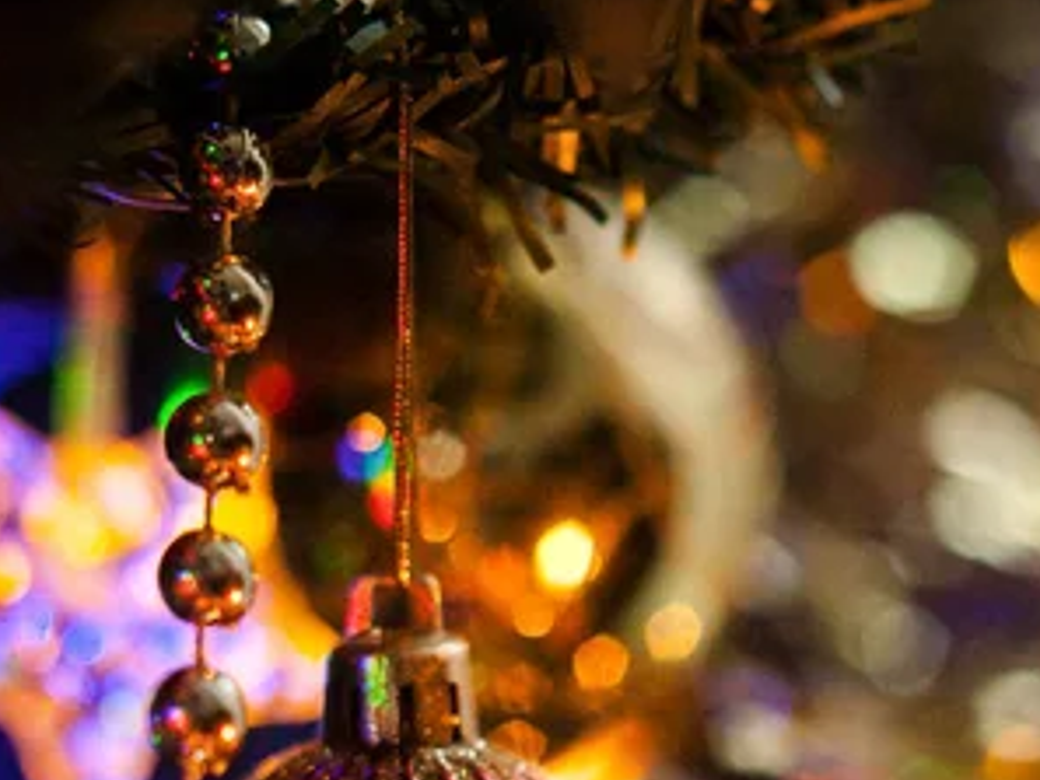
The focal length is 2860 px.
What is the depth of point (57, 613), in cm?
36.3
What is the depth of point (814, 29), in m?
0.256
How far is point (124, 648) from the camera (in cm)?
36.4
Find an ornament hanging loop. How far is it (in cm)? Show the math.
Pixel: (404, 355)
Edge pixels: (400, 582), (404, 82)
Span in pixels = √((404 - 400)² + (582 - 82)²) = 500 px
True span ≈ 4.4 cm
Distance from the camera = focal length × true span / span in pixels = 2860 × 4.4 / 500 = 25.2 cm
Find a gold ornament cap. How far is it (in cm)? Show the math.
Pixel: (397, 673)
Edge pixels: (393, 578), (404, 750)
Span in pixels = √((404 - 393)² + (750 - 578)²) = 172 px
True span ≈ 1.5 cm
Distance from the camera = focal length × true span / span in pixels = 2860 × 1.5 / 172 = 24.9 cm
